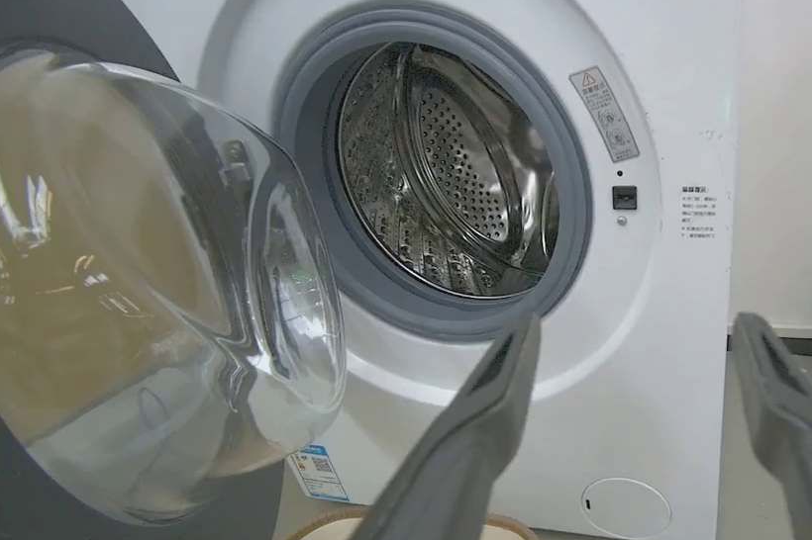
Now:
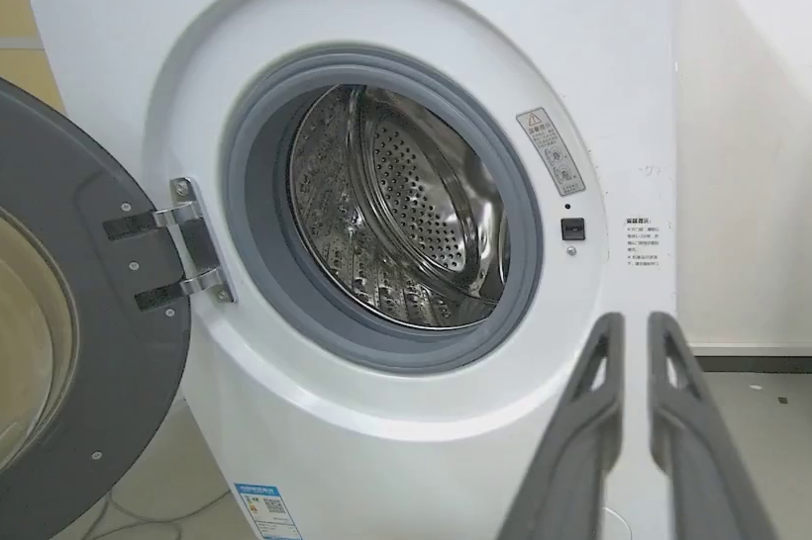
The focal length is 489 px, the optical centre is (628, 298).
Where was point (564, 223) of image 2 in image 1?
[616, 190]
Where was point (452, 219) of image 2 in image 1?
[495, 188]
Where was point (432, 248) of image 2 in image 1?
[475, 218]
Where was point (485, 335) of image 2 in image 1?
[531, 305]
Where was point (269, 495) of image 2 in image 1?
[317, 454]
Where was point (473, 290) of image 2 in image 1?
[515, 260]
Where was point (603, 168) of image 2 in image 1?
[660, 132]
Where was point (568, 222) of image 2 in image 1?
[620, 189]
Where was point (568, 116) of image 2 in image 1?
[626, 75]
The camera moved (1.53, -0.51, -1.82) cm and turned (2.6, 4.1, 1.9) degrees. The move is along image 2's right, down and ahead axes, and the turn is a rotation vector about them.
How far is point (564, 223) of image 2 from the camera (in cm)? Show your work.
Same point in image 1: (616, 190)
Lens distortion: small
With the camera's turn undone = (616, 190) rotated by (-2.6, -4.1, -1.9) degrees = (578, 214)
Parallax in x = 578 - 564 = 14 px
Pixels from centre = 578 - 628 = -50 px
Depth = (focal length * move right - pixels from centre * move ahead) / parallax = (489 * 1.53 - (-50) * (-1.82)) / 14 = (748.17 - 91) / 14 = 657.17 / 14 = 46.9 cm
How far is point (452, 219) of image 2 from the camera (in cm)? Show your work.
Same point in image 1: (495, 188)
Lens distortion: small
With the camera's turn undone = (495, 188) rotated by (-2.6, -4.1, -1.9) degrees = (455, 214)
Parallax in y = 214 - 219 = -5 px, too small to triangulate
Depth ≈ 86.8 cm
